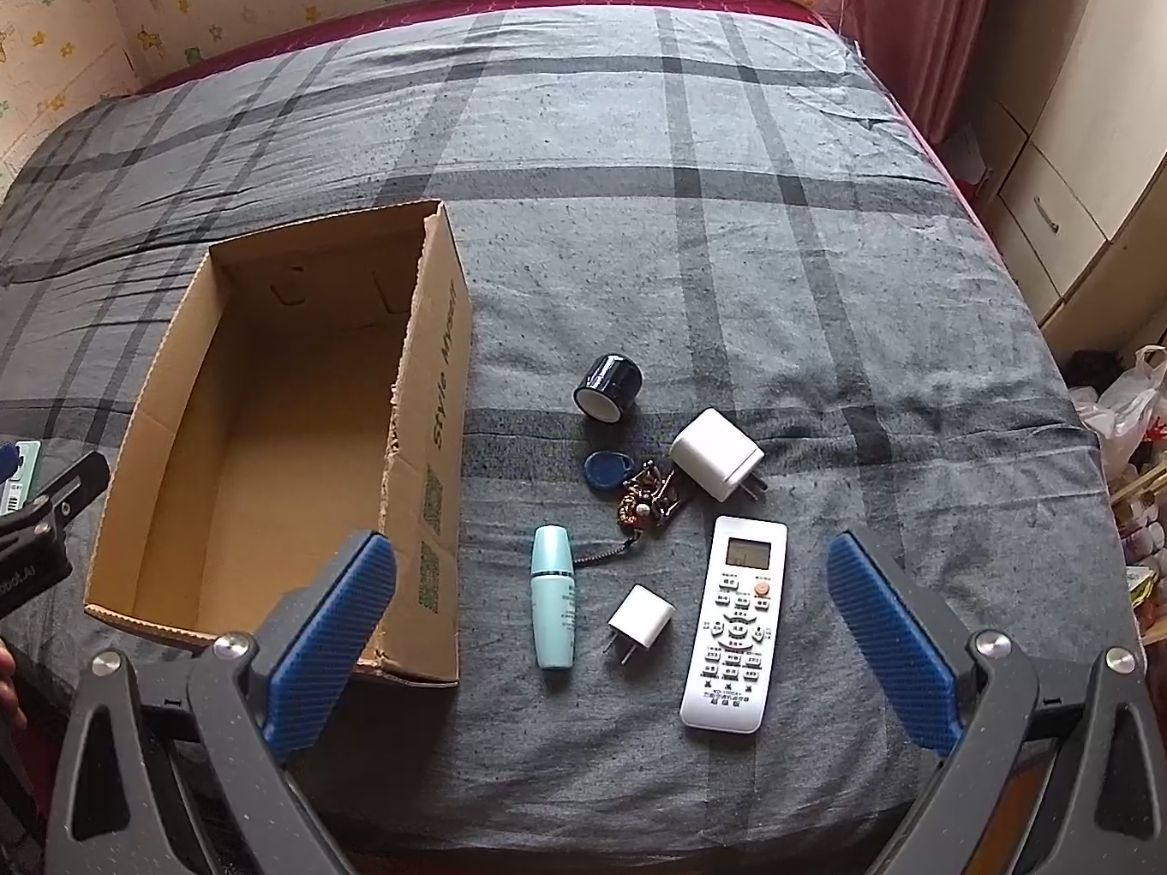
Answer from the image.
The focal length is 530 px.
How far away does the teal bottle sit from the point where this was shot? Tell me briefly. Around 28.4 centimetres.
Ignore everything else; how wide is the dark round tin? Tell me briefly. Around 3.8 centimetres, I'd say.
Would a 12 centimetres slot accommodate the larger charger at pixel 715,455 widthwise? yes
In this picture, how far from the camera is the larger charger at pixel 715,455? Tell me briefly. Roughly 33.3 centimetres from the viewpoint.
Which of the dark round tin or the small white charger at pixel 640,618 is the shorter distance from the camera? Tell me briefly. The small white charger sits closer.
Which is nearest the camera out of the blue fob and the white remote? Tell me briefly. The white remote is nearer the lens.
